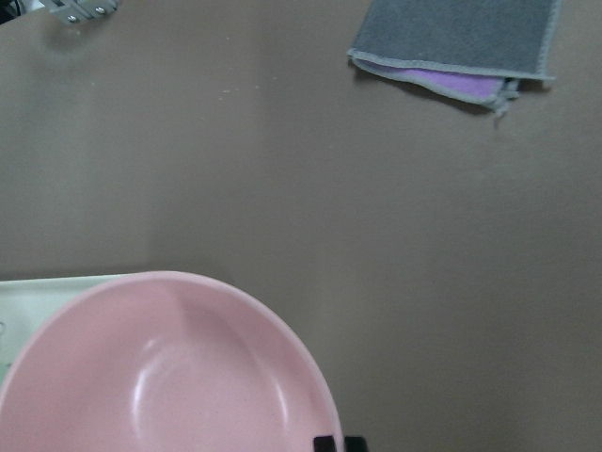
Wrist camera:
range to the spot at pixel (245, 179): 0.34 m
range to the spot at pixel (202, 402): 0.22 m
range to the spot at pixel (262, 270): 0.33 m
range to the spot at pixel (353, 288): 0.30 m
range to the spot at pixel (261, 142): 0.35 m
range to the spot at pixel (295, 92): 0.34 m
